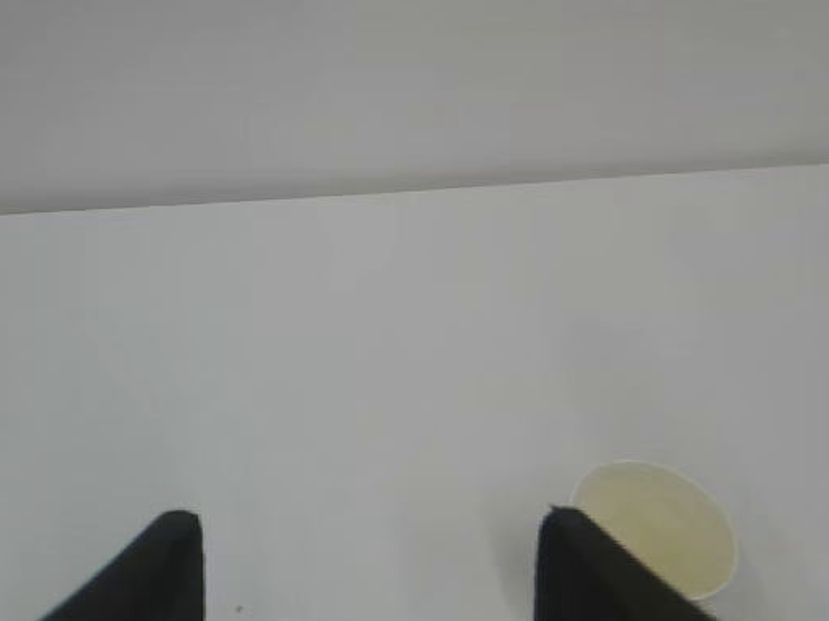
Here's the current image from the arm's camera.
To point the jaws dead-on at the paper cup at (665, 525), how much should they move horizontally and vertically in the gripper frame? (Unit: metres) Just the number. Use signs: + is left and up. [-0.145, -0.139]
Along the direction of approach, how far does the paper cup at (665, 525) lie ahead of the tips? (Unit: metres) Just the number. 0.229
